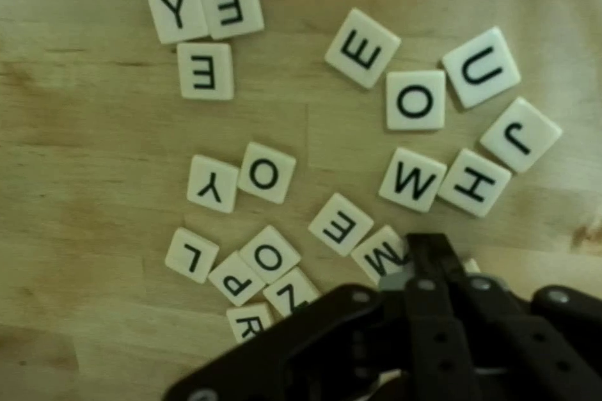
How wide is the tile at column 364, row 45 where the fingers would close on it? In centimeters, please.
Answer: 1.9 centimeters or so.
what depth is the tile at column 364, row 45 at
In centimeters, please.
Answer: It's roughly 15.1 centimeters from the lens.
